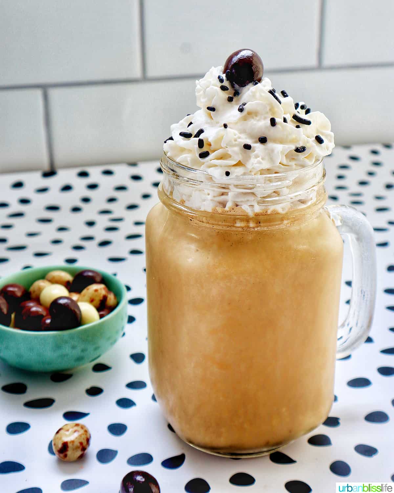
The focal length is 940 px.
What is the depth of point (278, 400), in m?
0.406
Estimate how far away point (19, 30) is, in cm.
64.8
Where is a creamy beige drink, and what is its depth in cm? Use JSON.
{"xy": [243, 266], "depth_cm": 38.3}
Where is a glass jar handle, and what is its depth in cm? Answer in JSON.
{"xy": [361, 276], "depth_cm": 44.3}
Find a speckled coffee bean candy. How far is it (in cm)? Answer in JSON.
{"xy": [71, 441], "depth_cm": 41.3}
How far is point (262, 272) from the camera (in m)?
0.384
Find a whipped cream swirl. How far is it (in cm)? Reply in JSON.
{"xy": [245, 137], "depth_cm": 38.6}
